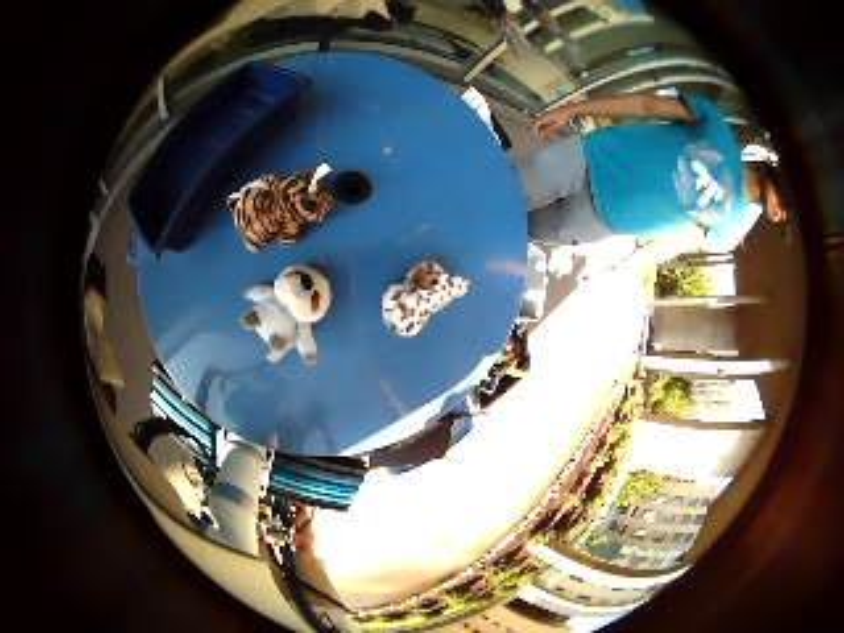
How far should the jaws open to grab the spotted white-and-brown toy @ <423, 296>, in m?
Probably around 0.090 m.
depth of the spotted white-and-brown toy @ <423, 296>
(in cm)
Approximately 33.7 cm.
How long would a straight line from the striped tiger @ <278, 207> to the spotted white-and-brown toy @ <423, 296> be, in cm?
Around 27.2 cm.
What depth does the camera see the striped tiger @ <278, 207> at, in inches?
The striped tiger @ <278, 207> sits about 8.8 in away.
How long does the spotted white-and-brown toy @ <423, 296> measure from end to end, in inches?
Probably 5.3 in.
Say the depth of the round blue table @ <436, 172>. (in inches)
Depth: 17.2 in.
